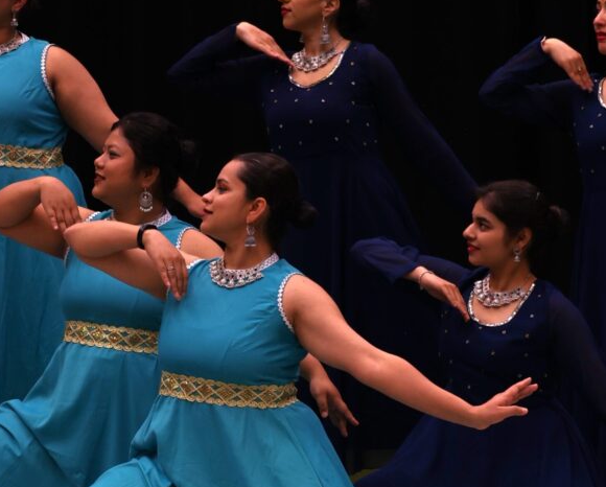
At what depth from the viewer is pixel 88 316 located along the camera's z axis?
8.22m

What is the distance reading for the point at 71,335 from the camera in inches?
327

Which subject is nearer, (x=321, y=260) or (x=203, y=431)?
(x=203, y=431)

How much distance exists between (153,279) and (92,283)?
291mm

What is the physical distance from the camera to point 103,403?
8169mm

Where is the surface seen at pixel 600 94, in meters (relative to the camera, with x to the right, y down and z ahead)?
(0.73, -0.36, 8.89)

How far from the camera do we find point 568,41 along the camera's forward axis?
38.6 ft

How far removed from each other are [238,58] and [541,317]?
171 cm

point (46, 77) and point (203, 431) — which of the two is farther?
point (46, 77)

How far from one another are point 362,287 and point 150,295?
107 cm

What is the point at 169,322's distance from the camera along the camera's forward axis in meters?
7.64

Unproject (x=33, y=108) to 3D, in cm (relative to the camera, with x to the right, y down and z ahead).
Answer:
(-66, -33, 899)

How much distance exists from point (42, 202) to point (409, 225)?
1.32 metres

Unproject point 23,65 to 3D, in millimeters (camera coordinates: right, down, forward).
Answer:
(-692, -441, 9036)

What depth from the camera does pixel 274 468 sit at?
7.48 metres

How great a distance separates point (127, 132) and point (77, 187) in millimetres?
1077

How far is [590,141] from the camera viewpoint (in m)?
8.78

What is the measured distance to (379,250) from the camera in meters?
8.53

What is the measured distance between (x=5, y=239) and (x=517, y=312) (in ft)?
5.07

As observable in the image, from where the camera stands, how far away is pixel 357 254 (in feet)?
28.2
